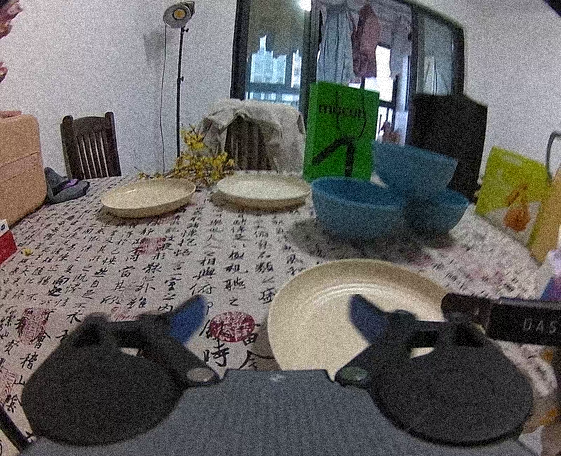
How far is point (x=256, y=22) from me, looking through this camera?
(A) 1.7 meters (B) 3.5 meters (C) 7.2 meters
(A)
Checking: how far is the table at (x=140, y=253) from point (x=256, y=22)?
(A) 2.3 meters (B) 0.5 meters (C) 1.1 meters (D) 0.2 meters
(A)
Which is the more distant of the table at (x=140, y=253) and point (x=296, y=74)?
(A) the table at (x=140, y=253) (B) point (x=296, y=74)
(B)
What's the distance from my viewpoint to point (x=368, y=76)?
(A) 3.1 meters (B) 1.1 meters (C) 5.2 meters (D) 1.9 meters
(A)
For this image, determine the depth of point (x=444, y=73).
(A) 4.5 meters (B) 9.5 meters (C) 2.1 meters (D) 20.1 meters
(C)
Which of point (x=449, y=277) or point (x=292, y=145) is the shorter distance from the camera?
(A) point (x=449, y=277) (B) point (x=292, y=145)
(A)
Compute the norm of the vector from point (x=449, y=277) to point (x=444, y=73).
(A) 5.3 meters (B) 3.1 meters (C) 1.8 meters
(B)
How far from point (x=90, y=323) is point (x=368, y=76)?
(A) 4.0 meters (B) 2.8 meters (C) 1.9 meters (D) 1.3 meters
(A)
